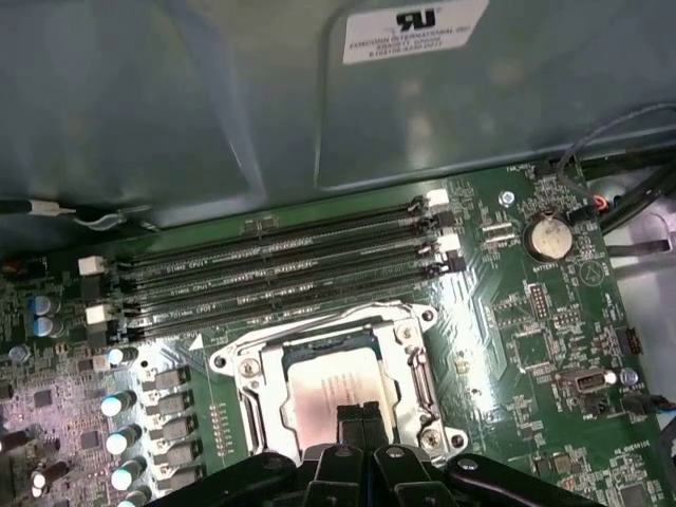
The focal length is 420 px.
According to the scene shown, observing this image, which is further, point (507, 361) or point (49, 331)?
point (507, 361)

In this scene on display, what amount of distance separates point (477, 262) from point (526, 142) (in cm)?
5.8

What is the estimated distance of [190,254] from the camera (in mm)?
186

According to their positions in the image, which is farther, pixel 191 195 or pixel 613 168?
pixel 613 168

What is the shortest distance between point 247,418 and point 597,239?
18.4 centimetres

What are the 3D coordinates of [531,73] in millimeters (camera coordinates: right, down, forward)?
(57, -54, 121)

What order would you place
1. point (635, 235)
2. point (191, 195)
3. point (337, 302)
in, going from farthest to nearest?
point (635, 235)
point (337, 302)
point (191, 195)

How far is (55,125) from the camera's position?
0.324ft

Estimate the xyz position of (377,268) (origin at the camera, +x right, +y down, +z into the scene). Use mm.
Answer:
(19, 5, 191)

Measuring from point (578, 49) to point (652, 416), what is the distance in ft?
0.57

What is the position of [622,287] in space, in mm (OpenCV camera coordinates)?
(150, 16, 217)

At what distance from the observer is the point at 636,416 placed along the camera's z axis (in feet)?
0.63

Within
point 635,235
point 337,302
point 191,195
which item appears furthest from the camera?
point 635,235

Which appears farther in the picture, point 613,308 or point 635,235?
point 635,235

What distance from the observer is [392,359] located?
0.18m

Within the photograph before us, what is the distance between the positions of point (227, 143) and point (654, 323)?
0.23 m

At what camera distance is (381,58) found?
0.320ft

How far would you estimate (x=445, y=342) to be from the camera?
0.624ft

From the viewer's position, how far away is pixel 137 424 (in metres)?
0.18

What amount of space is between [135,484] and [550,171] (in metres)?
0.24

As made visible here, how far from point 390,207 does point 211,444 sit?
0.13 m

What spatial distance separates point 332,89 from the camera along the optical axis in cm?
10.7

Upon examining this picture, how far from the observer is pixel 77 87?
87 mm
